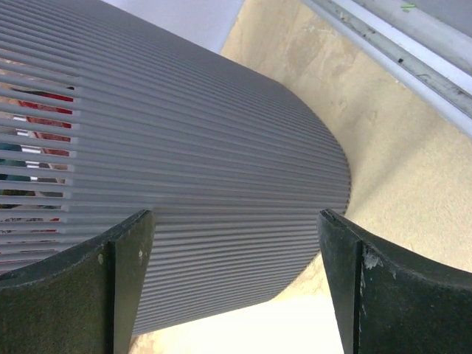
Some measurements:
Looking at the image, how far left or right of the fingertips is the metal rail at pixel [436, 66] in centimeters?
Right: 13.3cm
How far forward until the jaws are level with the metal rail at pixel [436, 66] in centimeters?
10.8cm
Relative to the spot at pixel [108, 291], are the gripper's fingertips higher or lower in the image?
Higher
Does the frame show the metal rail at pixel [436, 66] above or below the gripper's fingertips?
Above
